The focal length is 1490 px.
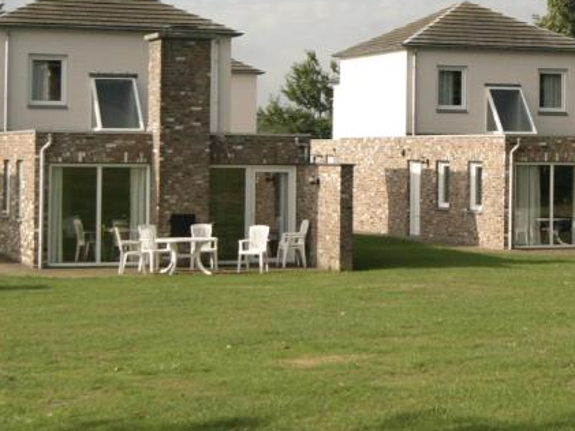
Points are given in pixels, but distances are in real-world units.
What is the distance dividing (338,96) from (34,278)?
2311 centimetres

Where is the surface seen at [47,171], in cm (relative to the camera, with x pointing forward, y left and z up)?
(3100, 485, 92)

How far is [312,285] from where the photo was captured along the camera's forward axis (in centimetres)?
2510

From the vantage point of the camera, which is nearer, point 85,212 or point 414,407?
point 414,407

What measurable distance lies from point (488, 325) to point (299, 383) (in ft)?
17.8

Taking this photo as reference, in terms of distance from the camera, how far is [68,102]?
3872 centimetres

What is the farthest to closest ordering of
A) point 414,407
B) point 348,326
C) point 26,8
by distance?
point 26,8 > point 348,326 > point 414,407

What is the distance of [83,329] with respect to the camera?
59.8 feet

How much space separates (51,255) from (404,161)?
13.8 m

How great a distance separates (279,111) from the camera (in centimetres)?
7459

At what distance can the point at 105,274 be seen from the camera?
94.6 feet

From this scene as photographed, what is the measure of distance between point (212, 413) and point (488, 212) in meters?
25.9

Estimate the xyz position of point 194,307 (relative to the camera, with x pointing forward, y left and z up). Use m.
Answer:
(21.32, 1.29, -1.28)

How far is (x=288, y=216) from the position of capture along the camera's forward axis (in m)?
31.9

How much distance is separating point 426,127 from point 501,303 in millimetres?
22167

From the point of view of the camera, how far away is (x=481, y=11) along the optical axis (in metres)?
44.4

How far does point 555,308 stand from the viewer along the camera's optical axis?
20.2m

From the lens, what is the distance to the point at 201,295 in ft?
77.4

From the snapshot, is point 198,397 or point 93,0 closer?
point 198,397

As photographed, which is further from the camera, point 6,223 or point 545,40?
point 545,40

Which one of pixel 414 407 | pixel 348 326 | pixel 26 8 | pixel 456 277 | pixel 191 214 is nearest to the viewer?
pixel 414 407

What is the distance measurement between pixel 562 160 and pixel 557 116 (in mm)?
8151

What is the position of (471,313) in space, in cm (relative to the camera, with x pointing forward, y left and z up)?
(1952, -241, -128)
